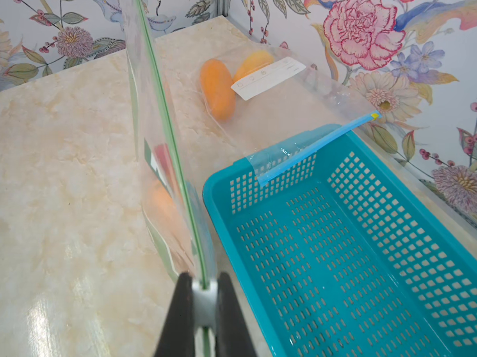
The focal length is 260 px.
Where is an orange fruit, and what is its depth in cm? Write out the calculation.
Position in the image: (260, 59)
Edge pixels: (236, 71), (270, 54)
Span in the image = sqrt((270 - 236)^2 + (71 - 54)^2) = 38 px
Physical span: about 8.4 cm
Distance from the camera = focal length * physical span / span in the image = 260 * 8.4 / 38 = 57.5 cm
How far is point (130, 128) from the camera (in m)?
0.556
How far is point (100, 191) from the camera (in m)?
0.473
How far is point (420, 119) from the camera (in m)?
0.459
